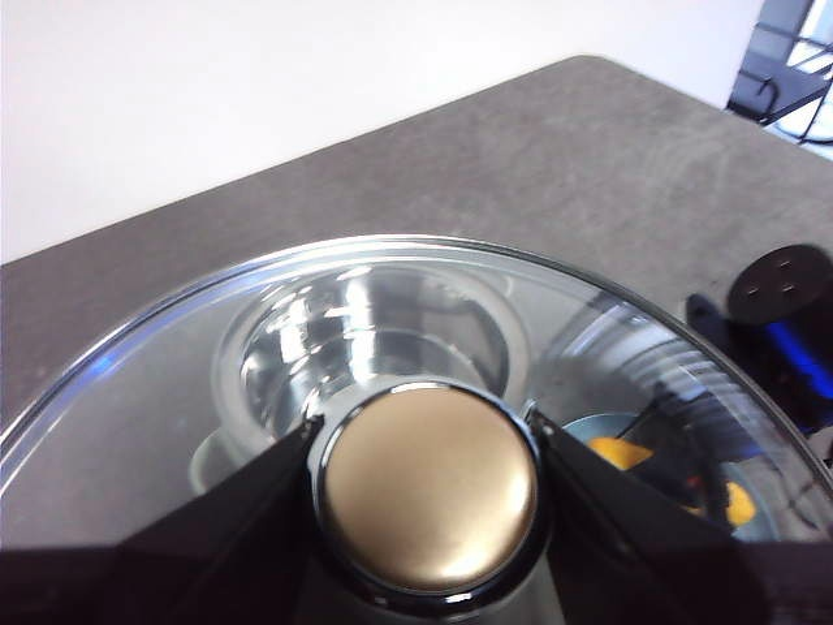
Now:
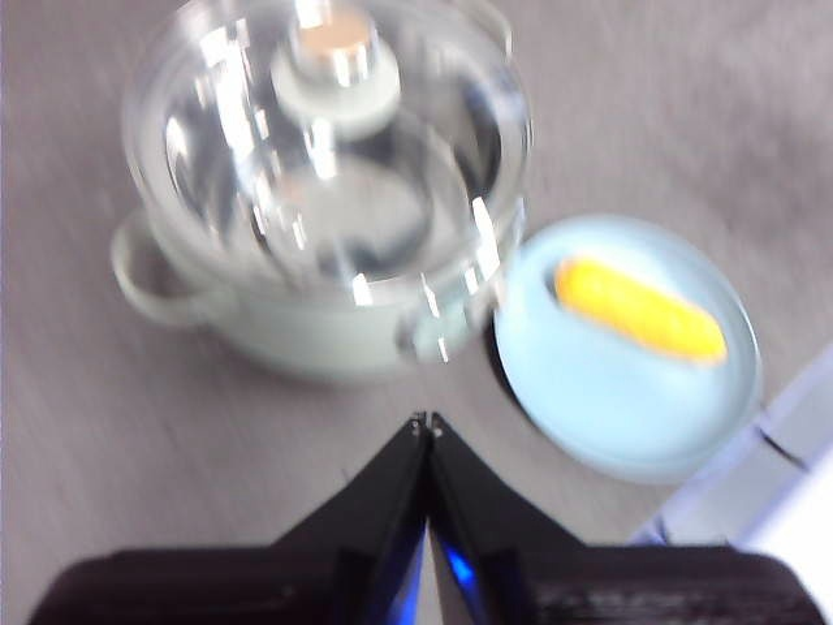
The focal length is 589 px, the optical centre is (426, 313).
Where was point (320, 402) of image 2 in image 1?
hidden
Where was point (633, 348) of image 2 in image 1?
hidden
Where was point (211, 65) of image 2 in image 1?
[277, 307]
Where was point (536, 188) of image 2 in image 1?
hidden
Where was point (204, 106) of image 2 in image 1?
[271, 337]
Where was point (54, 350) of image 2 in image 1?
hidden
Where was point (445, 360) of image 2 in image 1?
hidden
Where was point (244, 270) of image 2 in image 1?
hidden
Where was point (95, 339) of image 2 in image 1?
hidden
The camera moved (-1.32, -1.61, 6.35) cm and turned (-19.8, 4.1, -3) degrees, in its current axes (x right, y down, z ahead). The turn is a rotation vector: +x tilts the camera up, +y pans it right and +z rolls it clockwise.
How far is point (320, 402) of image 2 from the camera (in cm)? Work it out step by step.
Match in image 1: hidden, so can't triangulate
Estimated depth ~ 42.5 cm
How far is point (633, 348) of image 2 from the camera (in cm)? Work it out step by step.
Match in image 1: hidden, so can't triangulate
Estimated depth ~ 45.5 cm
